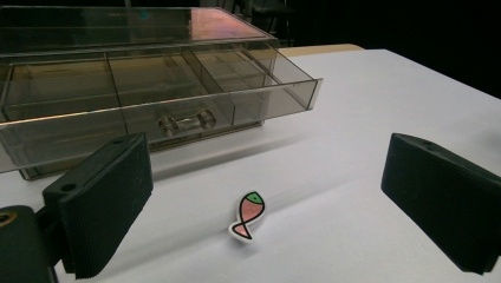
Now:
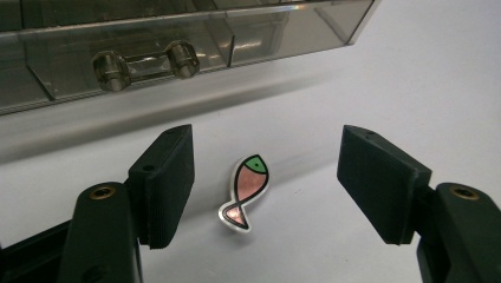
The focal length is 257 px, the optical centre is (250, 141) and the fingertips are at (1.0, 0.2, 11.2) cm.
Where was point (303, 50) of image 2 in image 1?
[279, 114]
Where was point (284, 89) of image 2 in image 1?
[271, 146]
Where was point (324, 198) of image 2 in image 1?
[309, 221]
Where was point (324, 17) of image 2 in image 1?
[290, 93]
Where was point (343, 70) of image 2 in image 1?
[315, 132]
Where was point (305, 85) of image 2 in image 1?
[287, 143]
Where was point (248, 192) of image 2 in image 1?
[250, 216]
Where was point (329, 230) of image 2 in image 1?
[315, 243]
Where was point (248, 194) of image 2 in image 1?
[250, 217]
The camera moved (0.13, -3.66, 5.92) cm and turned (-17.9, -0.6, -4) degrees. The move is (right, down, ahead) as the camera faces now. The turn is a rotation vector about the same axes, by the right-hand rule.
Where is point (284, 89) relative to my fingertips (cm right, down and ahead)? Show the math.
In image 1: (271, 146)
Lens distortion: small
Without the rotation = (271, 146) rotated by (17.9, 0.6, 4) degrees = (277, 65)
Parallax in y = 65 - 89 = -24 px
Pixels from centre = 65 - 141 = -76 px
Depth = (focal length × move down - pixels from centre × move ahead) / parallax = (257 × (-3.66) - (-76) × 5.92) / (-24) = (-940.62 - (-449.92)) / (-24) = -490.7 / (-24) = 20.4 cm
Right of the camera = (x - centre x) × depth / focal length = (284 - 250) × 20.4 / 257 = 2.7 cm
Down from the camera = (y - centre y) × depth / focal length = (89 - 141) × 20.4 / 257 = -4.1 cm
Offset = (right, down, depth) - fingertips = (2.7, -4.1, 20.4) - (1.0, 0.2, 11.2) = (1.7, -4.3, 9.2) cm
Between the fingers? no
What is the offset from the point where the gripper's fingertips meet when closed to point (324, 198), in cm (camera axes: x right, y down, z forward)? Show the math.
In image 1: (309, 221)
Lens distortion: small
Without the rotation = (309, 221) rotated by (17.9, 0.6, 4) degrees = (306, 142)
Parallax in y = 142 - 198 = -56 px
Pixels from centre = 142 - 141 = 1 px
Depth = (focal length × move down - pixels from centre × move ahead) / parallax = (257 × (-3.66) - 1 × 5.92) / (-56) = (-940.62 - 5.92) / (-56) = -946.54 / (-56) = 16.9 cm
Right of the camera = (x - centre x) × depth / focal length = (324 - 250) × 16.9 / 257 = 4.9 cm
Down from the camera = (y - centre y) × depth / focal length = (198 - 141) × 16.9 / 257 = 3.7 cm
Offset = (right, down, depth) - fingertips = (4.9, 3.7, 16.9) - (1.0, 0.2, 11.2) = (3.9, 3.5, 5.7) cm
Between the fingers? no
